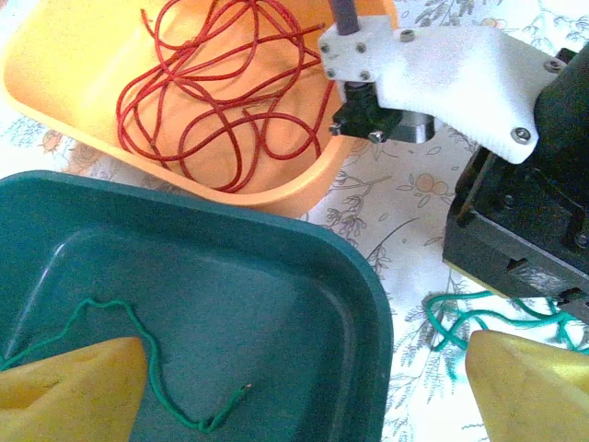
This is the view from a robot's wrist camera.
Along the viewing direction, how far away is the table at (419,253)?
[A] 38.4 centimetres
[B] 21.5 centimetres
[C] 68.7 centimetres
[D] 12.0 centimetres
[B]
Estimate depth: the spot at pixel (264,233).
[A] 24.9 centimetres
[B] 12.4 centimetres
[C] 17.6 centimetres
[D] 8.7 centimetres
[C]
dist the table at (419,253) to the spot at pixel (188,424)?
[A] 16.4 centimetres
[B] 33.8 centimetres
[A]
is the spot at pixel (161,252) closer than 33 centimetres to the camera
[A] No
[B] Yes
[B]
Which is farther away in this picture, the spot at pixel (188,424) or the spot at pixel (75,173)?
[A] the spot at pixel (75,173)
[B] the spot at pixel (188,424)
[A]
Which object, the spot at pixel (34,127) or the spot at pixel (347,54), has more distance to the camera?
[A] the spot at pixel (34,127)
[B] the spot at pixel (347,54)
[A]
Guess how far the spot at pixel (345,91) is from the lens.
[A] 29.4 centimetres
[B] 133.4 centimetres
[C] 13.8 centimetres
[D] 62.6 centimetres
[C]
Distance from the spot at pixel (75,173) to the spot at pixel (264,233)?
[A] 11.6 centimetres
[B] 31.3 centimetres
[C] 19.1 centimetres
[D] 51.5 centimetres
[C]
